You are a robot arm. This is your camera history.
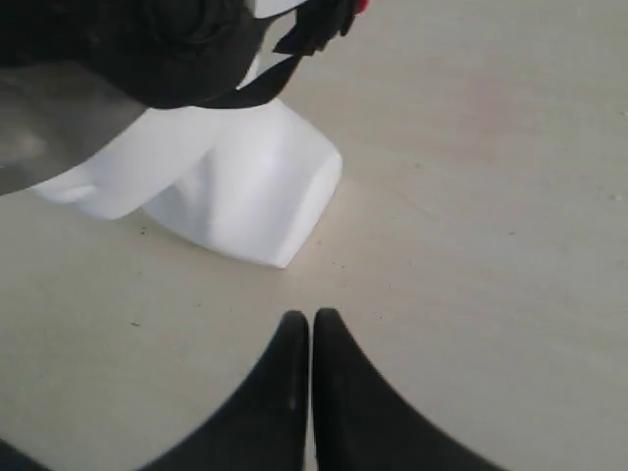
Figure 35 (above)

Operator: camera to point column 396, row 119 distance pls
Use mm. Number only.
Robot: 485
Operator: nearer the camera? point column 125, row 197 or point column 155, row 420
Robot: point column 125, row 197
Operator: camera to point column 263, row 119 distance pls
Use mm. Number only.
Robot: 372
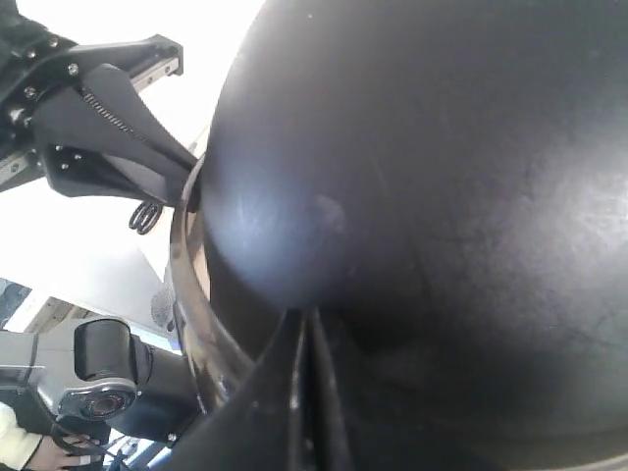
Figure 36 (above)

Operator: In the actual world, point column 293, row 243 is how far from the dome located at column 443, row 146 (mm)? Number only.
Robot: 42
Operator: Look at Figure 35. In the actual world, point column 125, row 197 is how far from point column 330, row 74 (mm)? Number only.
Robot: 321
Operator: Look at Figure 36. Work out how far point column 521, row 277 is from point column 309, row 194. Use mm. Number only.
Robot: 50
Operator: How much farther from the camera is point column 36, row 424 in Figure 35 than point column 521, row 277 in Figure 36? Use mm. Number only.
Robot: 312
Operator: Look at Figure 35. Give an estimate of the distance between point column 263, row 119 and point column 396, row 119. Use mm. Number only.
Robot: 168
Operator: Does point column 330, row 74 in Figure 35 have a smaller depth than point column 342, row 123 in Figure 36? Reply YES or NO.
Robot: NO.
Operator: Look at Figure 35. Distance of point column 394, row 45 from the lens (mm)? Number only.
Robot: 526
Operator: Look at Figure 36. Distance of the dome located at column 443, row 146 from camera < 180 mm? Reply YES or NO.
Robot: YES.
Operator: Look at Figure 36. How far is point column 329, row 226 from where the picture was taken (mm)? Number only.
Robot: 115
